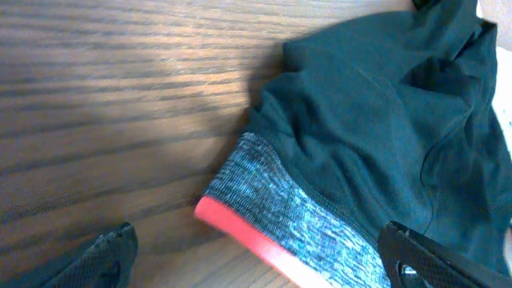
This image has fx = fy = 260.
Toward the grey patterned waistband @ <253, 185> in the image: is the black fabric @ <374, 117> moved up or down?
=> Down
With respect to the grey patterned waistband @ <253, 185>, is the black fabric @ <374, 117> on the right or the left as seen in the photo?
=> Right
